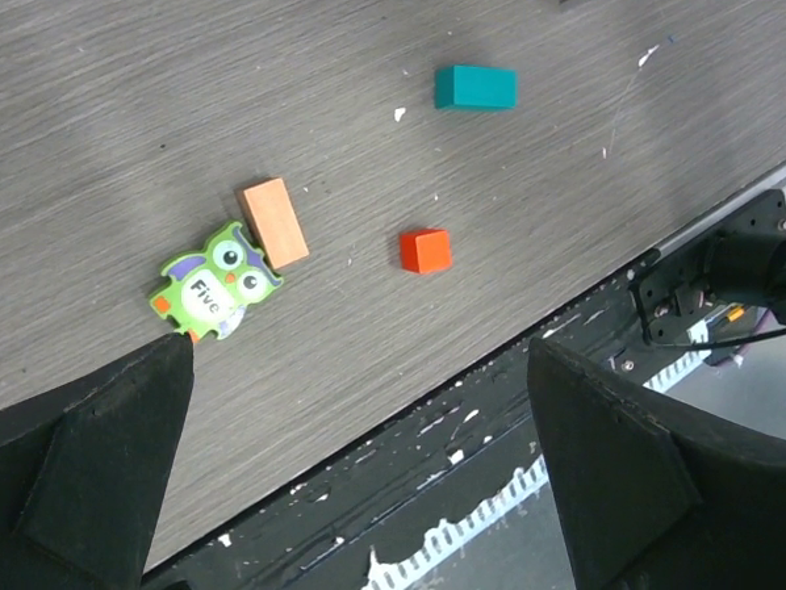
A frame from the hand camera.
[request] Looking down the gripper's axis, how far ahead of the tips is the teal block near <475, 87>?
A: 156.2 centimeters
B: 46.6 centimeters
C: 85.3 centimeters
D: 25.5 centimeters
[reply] D: 25.5 centimeters
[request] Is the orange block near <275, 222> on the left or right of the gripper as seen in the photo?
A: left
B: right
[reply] A: left
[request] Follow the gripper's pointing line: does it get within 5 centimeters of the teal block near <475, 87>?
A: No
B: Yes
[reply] A: No
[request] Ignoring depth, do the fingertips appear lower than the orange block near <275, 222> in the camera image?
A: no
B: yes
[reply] B: yes
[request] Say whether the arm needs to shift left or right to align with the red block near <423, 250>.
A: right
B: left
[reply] A: right
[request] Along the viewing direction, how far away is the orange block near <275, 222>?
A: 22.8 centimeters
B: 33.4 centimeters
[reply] B: 33.4 centimeters
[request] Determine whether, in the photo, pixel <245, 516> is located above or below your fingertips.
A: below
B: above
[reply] A: below
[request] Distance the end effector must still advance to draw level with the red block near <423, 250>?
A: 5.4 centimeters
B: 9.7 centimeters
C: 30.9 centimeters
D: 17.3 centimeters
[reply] D: 17.3 centimeters
